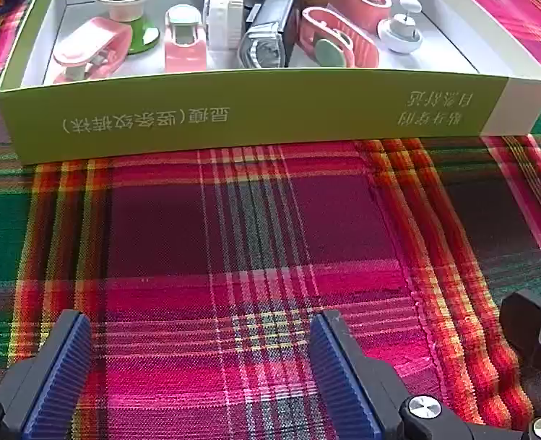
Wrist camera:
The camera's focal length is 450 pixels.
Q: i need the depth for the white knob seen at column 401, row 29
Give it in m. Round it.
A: I'd estimate 0.22 m.
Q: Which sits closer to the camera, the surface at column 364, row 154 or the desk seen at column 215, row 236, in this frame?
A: the desk seen at column 215, row 236
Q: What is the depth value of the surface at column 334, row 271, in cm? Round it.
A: About 14 cm.
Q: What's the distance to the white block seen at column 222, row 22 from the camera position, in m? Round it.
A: Estimated at 0.19 m.
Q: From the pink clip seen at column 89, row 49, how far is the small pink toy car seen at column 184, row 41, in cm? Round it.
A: Somewhere around 4 cm.
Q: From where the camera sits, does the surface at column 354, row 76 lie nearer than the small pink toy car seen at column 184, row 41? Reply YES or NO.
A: YES
